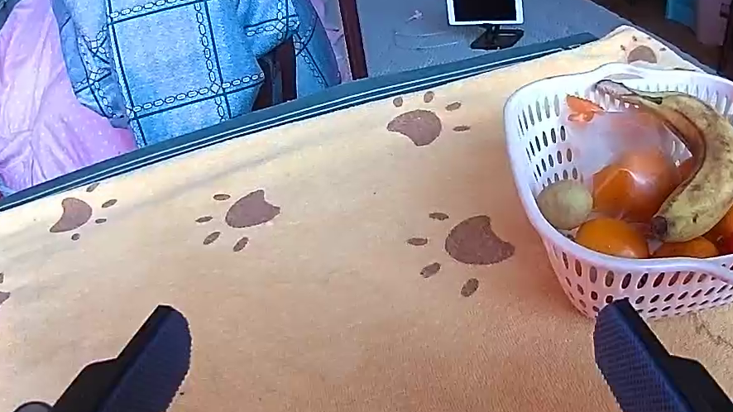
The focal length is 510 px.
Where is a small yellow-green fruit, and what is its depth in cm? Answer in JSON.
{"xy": [564, 203], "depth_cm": 25.3}
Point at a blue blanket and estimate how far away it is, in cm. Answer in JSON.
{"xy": [182, 15], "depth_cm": 60.8}
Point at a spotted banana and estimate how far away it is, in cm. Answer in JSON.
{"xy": [711, 164], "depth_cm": 22.4}
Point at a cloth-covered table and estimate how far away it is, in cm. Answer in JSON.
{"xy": [232, 296], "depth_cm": 29.0}
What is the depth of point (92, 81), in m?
0.674
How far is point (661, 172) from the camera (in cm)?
25.6
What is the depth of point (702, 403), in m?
0.068
